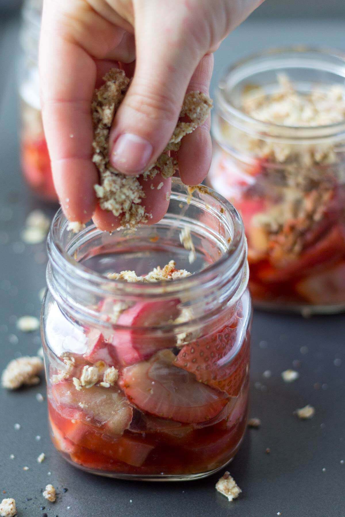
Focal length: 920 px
Question: What is the depth value of the clear glass mason jar at [149, 343]?
[A] 613 mm
[B] 299 mm
Answer: [B]

Question: For a two-finger grasp, how wide is the clear glass mason jar at [149, 343]?
[A] 508 mm
[B] 68 mm
[C] 134 mm
[D] 261 mm
Answer: [B]

Question: Is the sliced strawberry at [170, 390]'s width under 50 mm?
[A] No
[B] Yes
Answer: [B]

